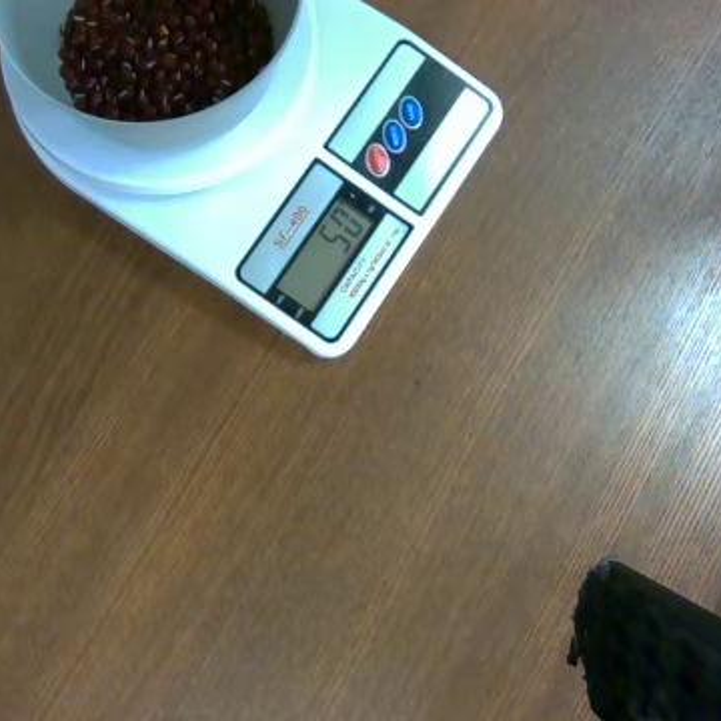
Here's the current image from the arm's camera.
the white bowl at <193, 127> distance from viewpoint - 10 in
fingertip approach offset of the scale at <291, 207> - 9 in
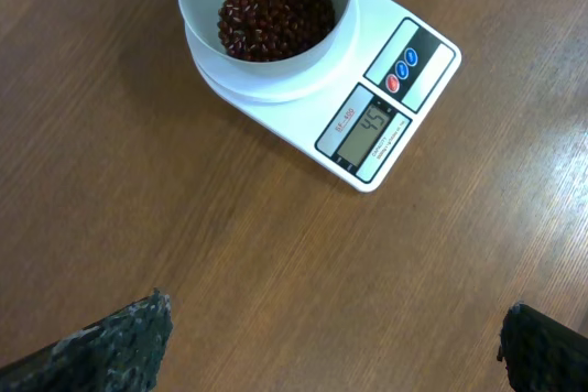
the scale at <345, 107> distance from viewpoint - 12 in
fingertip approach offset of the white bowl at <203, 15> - 9 in
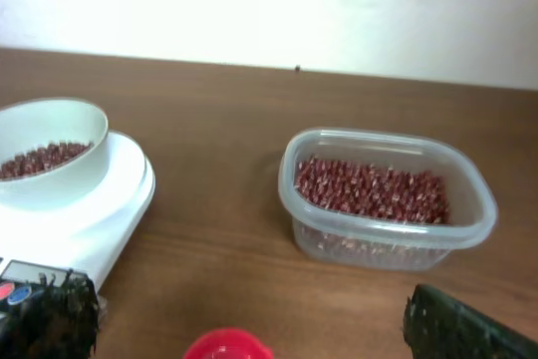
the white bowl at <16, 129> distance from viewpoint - 12 in
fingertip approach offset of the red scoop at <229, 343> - 3 in
